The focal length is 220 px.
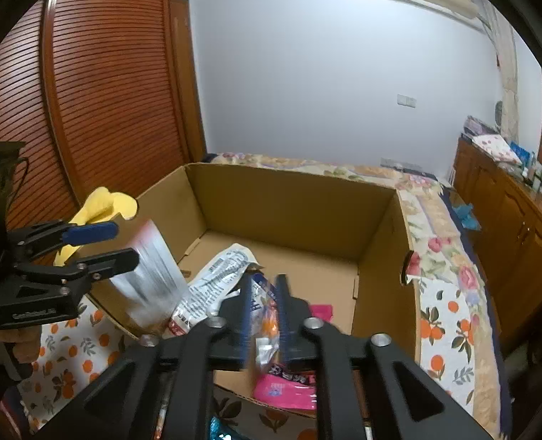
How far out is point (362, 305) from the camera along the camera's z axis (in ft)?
0.730

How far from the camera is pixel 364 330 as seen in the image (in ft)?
0.612

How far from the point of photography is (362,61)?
1.333m

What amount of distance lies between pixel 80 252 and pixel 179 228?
0.532 ft

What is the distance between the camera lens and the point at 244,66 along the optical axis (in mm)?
1643

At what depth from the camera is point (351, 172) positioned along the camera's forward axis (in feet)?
3.858

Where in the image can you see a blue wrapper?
(222, 438)

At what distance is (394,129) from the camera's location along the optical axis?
5.210 feet

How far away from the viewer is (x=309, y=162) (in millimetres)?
1288

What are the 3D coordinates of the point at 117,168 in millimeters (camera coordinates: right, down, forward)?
(-657, -227, 763)

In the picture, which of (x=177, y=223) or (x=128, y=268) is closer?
(x=128, y=268)

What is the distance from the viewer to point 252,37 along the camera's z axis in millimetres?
1439

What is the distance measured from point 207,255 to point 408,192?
3.530 feet

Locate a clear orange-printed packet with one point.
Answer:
(266, 329)

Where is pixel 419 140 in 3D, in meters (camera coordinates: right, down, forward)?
(1.330, -0.712, 1.541)

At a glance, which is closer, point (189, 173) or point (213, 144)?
point (189, 173)

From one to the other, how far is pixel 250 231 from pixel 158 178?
90.6cm

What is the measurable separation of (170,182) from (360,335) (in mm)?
311

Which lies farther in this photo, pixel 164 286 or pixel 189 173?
pixel 189 173
